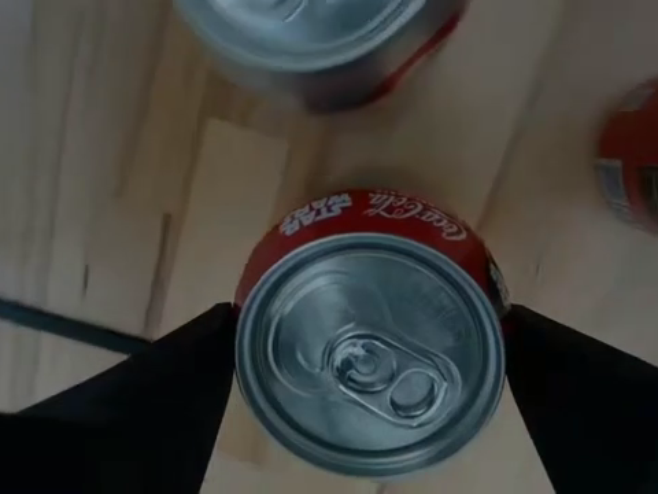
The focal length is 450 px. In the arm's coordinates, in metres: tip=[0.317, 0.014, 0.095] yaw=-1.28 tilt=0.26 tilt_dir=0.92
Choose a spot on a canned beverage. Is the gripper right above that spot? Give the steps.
Canned beverage: pixel (370, 295)
Spot straight below the gripper: (370, 328)
Offset right in the image ≈ 0.001 m
Offset up in the image ≈ 0.013 m
Image right, in the arm's axes = (cos(yaw), sin(yaw)) = (cos(-1.28), sin(-1.28)) = (0.287, -0.958)
Image up, in the arm's axes = (-sin(yaw), cos(yaw)) = (0.958, 0.287)
Move = offset right × image right + offset up × image up = 0.001 × (0.287, -0.958) + 0.013 × (0.958, 0.287) = (0.013, 0.003) m
Target = tip + move = (0.317, 0.014) + (0.013, 0.003) = (0.330, 0.017) m
Length of the move = √(0.013² + 0.003²) = 0.013 m
Lined up (within 0.02 m)? 0.013 < 0.02, so yes
